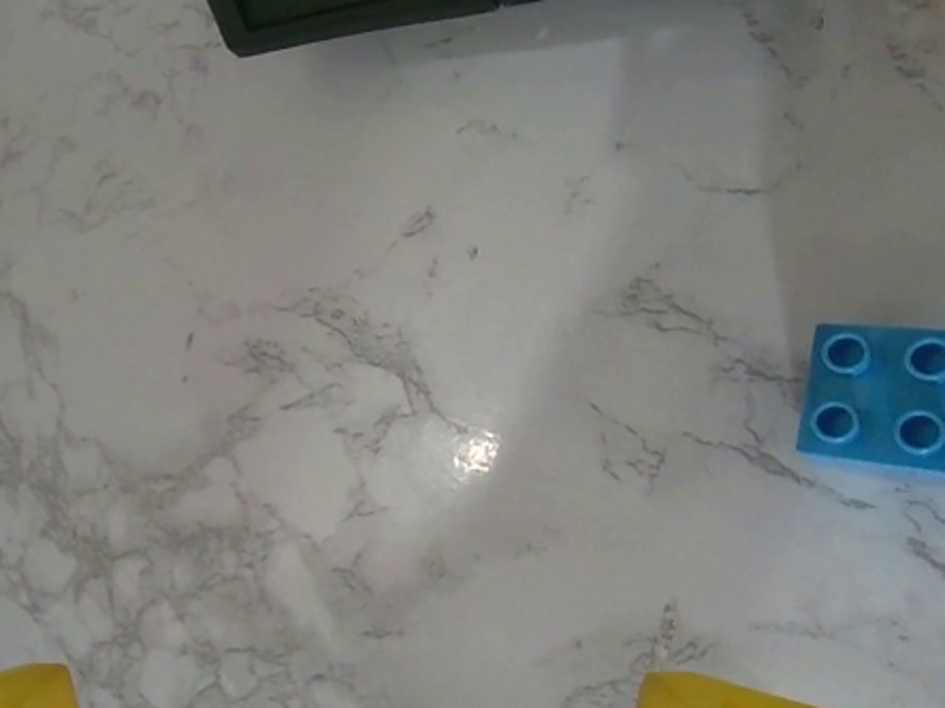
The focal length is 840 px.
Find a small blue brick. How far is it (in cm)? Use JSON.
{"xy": [937, 401], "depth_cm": 17.8}
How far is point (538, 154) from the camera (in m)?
0.27
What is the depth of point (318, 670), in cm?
28.2
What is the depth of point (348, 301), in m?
0.31
